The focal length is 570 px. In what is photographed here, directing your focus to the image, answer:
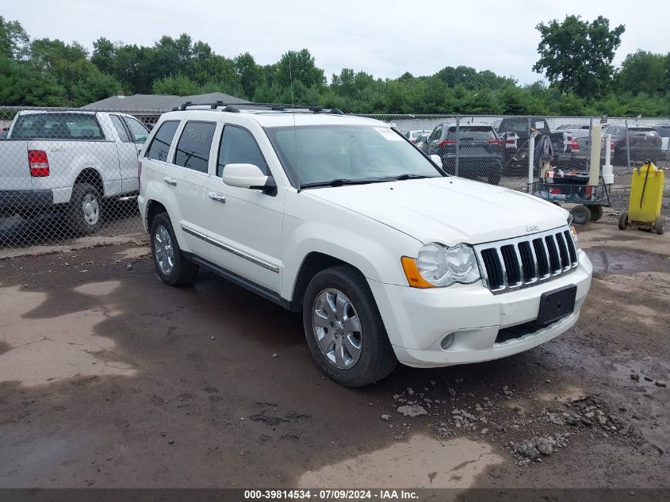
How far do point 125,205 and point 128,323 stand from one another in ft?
20.4

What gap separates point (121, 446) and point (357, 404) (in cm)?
148

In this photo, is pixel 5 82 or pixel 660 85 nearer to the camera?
pixel 5 82

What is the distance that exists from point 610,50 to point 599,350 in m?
52.2

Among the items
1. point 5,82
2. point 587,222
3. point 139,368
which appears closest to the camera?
point 139,368

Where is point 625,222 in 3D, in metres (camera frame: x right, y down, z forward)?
(4.87, -0.48, 9.56)

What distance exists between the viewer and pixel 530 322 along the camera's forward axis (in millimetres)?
3717

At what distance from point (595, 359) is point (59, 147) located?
753cm

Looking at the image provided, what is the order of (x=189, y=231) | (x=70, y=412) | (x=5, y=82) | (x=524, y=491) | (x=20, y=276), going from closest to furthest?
(x=524, y=491) < (x=70, y=412) < (x=189, y=231) < (x=20, y=276) < (x=5, y=82)

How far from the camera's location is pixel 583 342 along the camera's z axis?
4.87 m

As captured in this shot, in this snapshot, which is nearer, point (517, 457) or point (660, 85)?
point (517, 457)

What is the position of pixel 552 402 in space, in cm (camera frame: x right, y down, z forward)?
(147, 102, 385)

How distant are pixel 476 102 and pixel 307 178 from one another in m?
34.6

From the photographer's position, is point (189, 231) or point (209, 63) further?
point (209, 63)

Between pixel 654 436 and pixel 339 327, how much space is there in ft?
6.69

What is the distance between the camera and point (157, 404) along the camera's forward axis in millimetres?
3799

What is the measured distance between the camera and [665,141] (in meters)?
24.0

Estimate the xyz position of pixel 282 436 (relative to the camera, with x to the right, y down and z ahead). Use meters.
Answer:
(-0.31, 1.11, 3.42)

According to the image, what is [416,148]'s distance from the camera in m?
5.55

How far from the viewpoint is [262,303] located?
5875 millimetres

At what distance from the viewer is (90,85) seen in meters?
49.0

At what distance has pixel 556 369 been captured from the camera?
4344 mm

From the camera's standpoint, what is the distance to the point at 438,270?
347 cm
